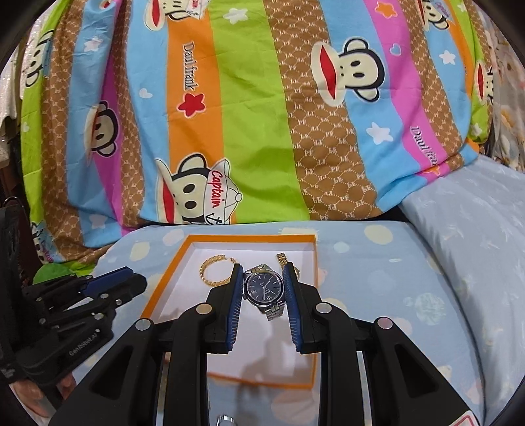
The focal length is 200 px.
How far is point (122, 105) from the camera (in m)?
0.436
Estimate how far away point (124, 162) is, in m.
0.487
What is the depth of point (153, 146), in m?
0.401
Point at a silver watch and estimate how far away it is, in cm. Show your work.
Location: (263, 287)
Endpoints: (253, 304), (280, 275)
Span in pixels = √((280 - 253)² + (304 - 275)²) = 40 px
Actual span ≈ 2.4 cm
Distance = focal length × actual span / span in pixels = 200 × 2.4 / 40 = 12.0 cm
